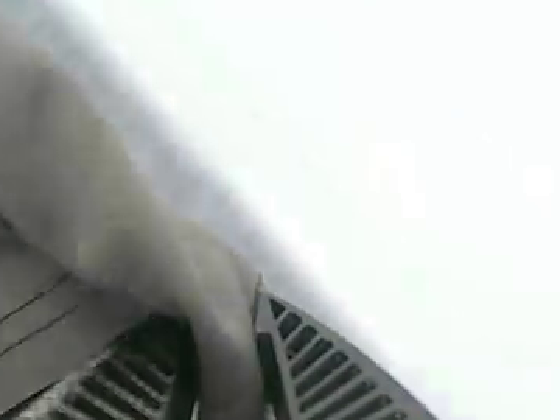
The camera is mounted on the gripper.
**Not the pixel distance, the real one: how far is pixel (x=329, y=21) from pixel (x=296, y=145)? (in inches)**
3.8 in.

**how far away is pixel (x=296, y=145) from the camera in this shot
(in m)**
0.538 m.

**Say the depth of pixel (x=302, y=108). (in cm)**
52.9 cm.

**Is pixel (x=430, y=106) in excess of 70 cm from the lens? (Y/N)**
N.

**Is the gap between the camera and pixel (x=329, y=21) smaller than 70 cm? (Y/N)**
Y.

